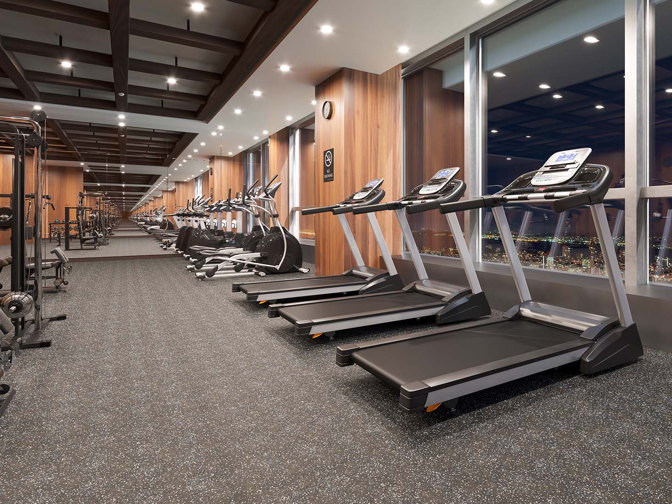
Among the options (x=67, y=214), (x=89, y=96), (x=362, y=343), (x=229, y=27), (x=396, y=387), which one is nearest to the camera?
(x=396, y=387)

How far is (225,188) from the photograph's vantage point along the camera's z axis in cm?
1208

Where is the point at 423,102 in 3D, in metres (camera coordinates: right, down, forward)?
(1.22, -2.07, 5.50)

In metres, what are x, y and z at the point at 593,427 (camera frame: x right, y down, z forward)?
(1.14, 0.77, 1.75)

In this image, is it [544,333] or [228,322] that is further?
[228,322]

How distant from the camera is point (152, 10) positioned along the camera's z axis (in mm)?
4862

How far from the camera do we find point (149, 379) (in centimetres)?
241

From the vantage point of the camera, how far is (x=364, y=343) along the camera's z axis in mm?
2375

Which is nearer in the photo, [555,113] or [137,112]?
[555,113]

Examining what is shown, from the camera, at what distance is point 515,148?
4370 millimetres

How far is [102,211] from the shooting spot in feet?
48.4

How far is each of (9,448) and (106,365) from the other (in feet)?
3.01

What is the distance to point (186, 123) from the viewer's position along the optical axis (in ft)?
28.2

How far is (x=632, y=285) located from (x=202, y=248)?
7.22 metres

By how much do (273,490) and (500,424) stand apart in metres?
1.02

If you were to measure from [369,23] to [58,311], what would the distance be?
14.0 feet

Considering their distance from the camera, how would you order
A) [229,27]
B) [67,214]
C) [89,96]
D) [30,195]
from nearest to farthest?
[30,195] → [229,27] → [89,96] → [67,214]

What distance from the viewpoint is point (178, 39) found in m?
5.00

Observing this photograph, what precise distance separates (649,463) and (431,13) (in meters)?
4.16

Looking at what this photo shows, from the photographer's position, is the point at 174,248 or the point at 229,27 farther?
the point at 174,248

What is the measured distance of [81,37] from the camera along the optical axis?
217 inches

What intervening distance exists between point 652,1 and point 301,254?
200 inches

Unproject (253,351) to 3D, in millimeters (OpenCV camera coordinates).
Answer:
(-558, 681, 2849)
